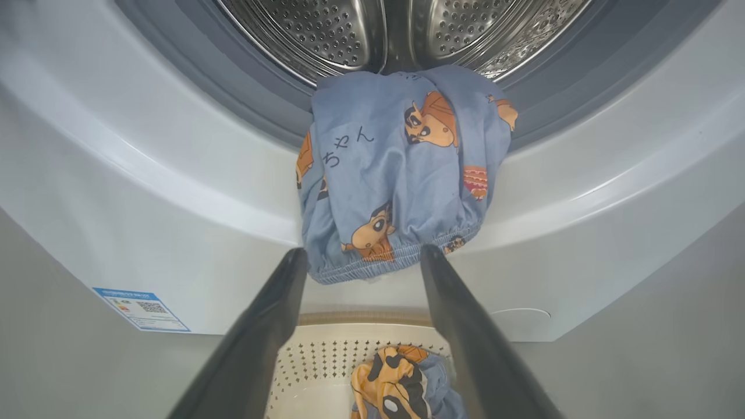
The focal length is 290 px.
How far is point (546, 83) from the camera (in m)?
0.175
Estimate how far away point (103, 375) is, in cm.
33.5
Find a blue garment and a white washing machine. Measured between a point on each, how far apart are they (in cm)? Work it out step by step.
Blue garment: pixel (407, 141), depth ≈ 17.3 cm
White washing machine: pixel (156, 117), depth ≈ 17.6 cm
Offset in the image plane ≈ 15.7 cm
Depth offset = 17.6 − 17.3 = 0.3 cm
Total distance = √(offset in the image plane² + depth offset²) = √(15.7² + 0.3²) = 15.7 cm
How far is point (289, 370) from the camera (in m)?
0.318
